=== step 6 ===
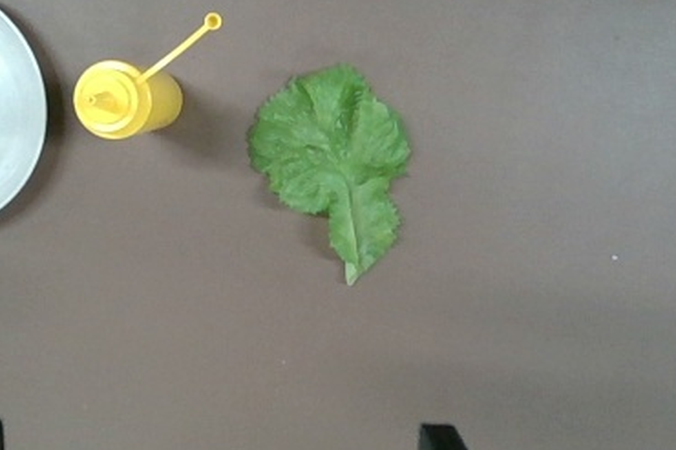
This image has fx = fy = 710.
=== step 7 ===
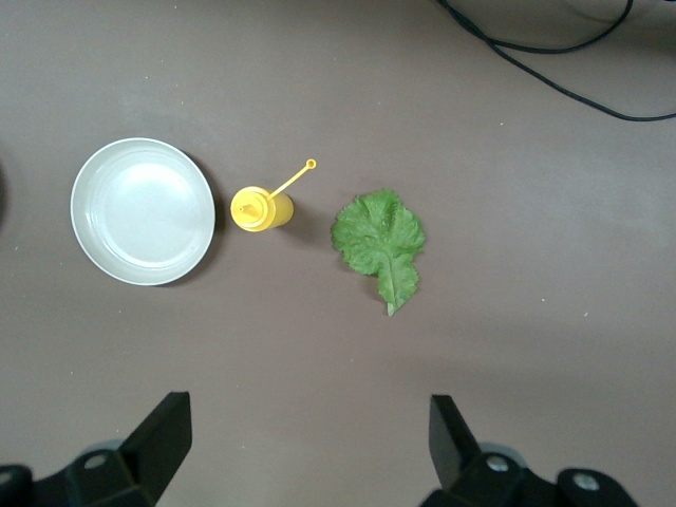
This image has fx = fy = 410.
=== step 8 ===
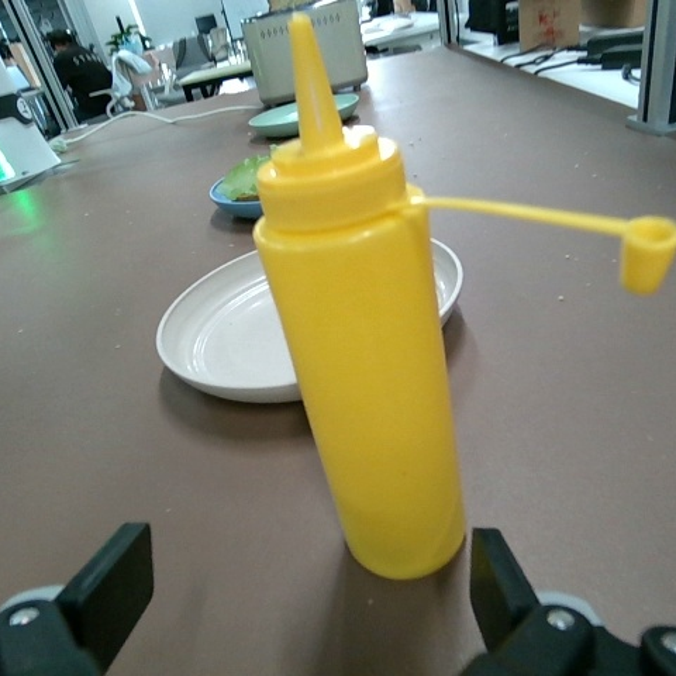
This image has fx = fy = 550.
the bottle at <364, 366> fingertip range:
58 mm.
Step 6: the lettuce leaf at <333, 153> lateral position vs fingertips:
Right by 68 mm.
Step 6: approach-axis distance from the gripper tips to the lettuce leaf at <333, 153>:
389 mm.
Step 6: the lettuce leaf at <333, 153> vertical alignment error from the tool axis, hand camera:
Up by 38 mm.
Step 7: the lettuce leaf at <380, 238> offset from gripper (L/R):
Right by 68 mm.
